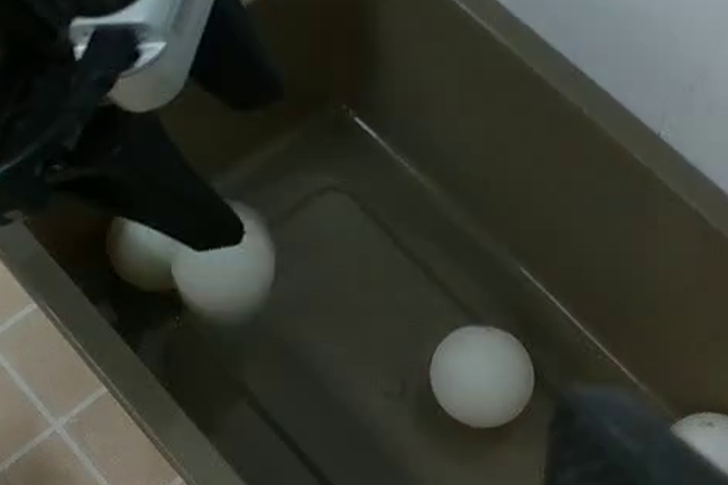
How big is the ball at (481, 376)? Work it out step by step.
Physical span ≈ 4.0 cm
Edges: (434, 352), (527, 399)
Span in the image = sqrt((527 - 434)^2 + (399 - 352)^2) = 104 px
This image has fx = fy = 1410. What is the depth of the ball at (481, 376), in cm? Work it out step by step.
Distance = focal length * physical span / span in the image = 1410 * 4.0 / 104 = 54.2 cm
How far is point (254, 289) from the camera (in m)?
0.58
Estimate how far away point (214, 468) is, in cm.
46.4
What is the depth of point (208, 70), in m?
0.48
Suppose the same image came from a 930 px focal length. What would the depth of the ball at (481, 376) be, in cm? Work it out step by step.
Distance = focal length * physical span / span in the image = 930 * 4.0 / 104 = 35.8 cm
